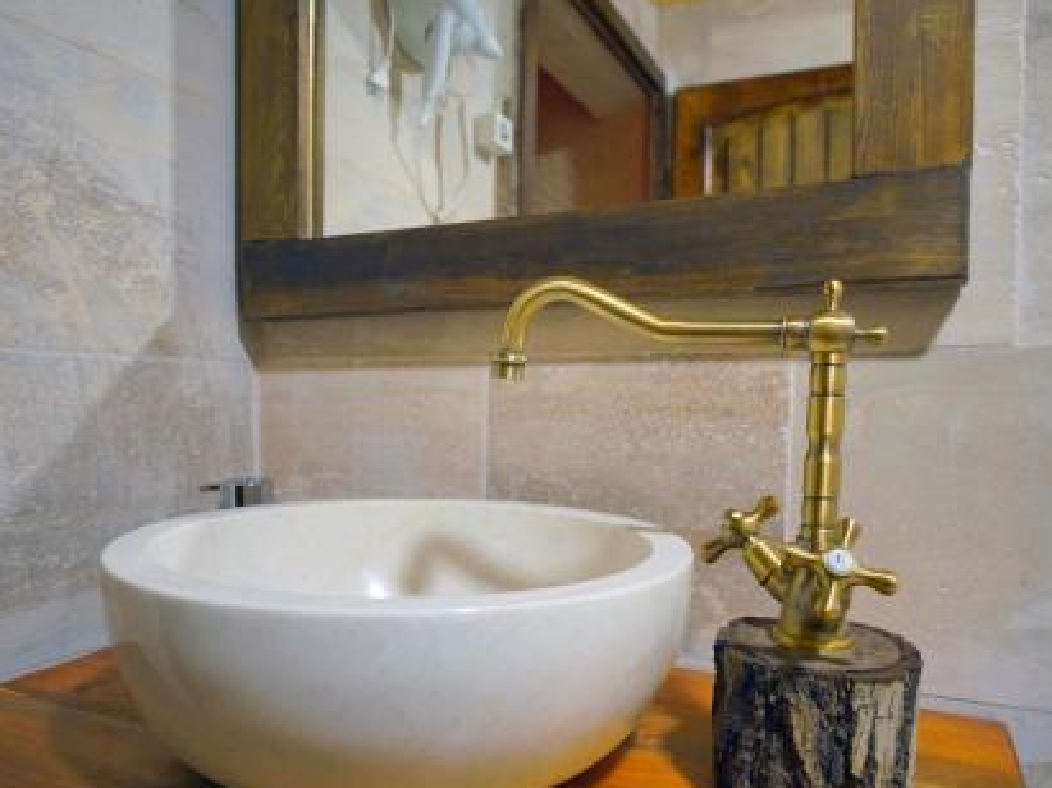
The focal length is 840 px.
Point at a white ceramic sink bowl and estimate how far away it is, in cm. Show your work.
Location: (395, 648)
Edge pixels: (119, 653), (677, 643)
Size in pixels = sqrt((677 - 119)**2 + (653 - 643)**2) = 558 px
True size ~ 34.7 cm
Depth = focal length * true size / size in pixels = 840 * 34.7 / 558 = 52.2 cm
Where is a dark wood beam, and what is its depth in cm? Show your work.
Location: (630, 249)
Edge pixels: (241, 280), (963, 223)
Size in pixels = sqrt((963 - 241)**2 + (280 - 223)**2) = 724 px
True size ~ 72.7 cm
Depth = focal length * true size / size in pixels = 840 * 72.7 / 724 = 84.3 cm
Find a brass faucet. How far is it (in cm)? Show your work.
Location: (820, 533)
Edge pixels: (569, 277), (876, 589)
Size in pixels = sqrt((876 - 569)**2 + (589 - 277)**2) = 438 px
True size ~ 32.9 cm
Depth = focal length * true size / size in pixels = 840 * 32.9 / 438 = 63.1 cm
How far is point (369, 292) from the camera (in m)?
0.985
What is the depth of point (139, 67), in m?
0.924
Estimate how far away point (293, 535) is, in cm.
85.9
